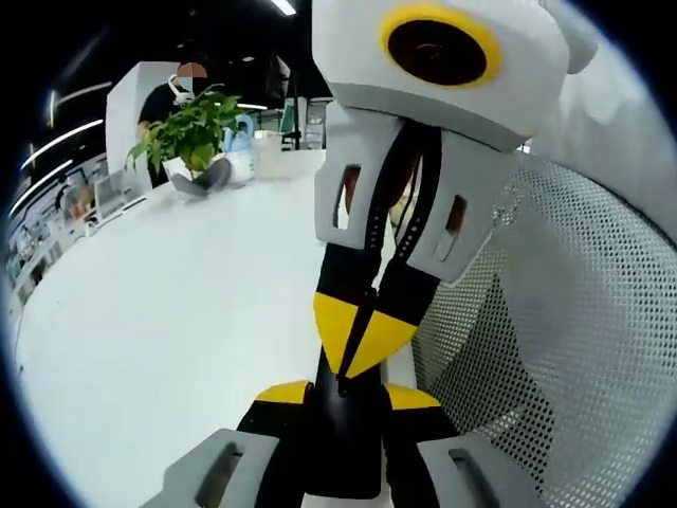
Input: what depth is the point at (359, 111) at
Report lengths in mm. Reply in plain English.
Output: It's roughly 72mm from the lens.
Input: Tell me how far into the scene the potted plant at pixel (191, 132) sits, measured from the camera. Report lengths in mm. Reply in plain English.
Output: The depth is 386mm.
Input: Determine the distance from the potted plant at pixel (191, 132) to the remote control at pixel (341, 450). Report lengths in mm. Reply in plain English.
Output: Straight line: 681mm.
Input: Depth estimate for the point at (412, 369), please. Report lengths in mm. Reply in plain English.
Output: I'd say 136mm.
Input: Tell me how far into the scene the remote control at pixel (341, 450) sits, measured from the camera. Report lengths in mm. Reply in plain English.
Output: The depth is 76mm.
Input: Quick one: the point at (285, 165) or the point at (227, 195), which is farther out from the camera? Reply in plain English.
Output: I think the point at (285, 165).
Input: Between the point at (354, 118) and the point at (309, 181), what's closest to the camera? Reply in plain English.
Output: The point at (354, 118) sits closer.
